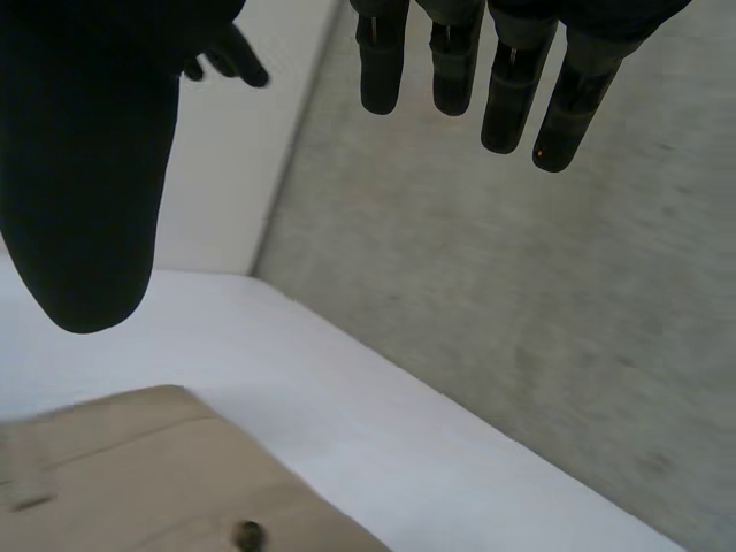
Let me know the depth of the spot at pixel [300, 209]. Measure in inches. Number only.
36.4
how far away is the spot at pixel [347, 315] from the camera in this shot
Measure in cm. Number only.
82.5
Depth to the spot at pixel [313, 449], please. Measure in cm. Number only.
50.2
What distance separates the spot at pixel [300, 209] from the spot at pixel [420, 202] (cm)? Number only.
28.3
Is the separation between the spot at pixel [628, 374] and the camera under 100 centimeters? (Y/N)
Y
